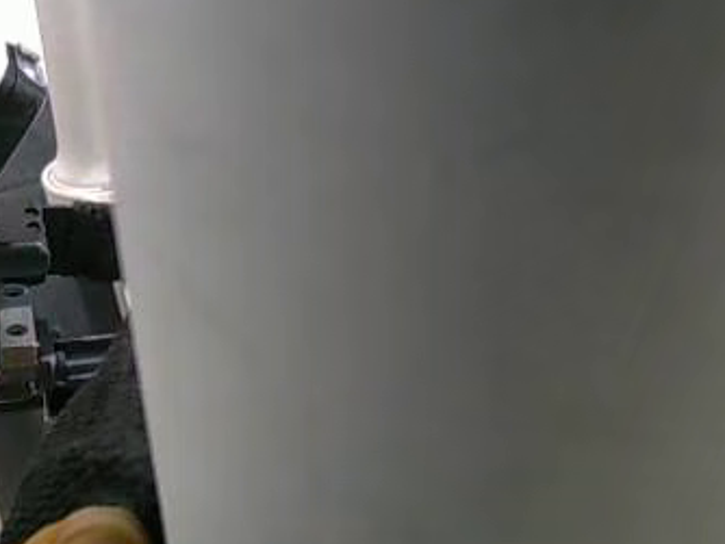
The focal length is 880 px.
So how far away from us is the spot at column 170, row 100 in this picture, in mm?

About 58 mm.

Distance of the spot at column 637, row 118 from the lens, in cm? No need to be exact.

Somewhere near 5 cm.

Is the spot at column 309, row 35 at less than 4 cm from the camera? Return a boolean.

False

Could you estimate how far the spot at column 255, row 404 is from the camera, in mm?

Roughly 63 mm.

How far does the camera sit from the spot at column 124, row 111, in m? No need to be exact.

0.07 m, roughly.

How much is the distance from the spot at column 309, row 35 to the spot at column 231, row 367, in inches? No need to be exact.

My estimate is 1 in.

